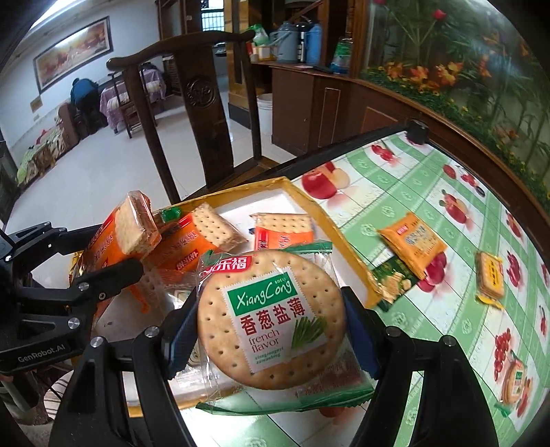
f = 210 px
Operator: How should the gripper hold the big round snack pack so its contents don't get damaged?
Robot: Grip it gently by its edges, since squeezing hard could crush what's inside.
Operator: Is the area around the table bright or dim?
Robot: Bright, with plenty of light
Operator: Work out whether the yellow-rimmed tray near (302, 196) or the round scallion-cracker pack near (271, 320) is the more distant one.
Robot: the yellow-rimmed tray
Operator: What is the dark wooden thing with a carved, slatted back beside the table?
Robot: A chair
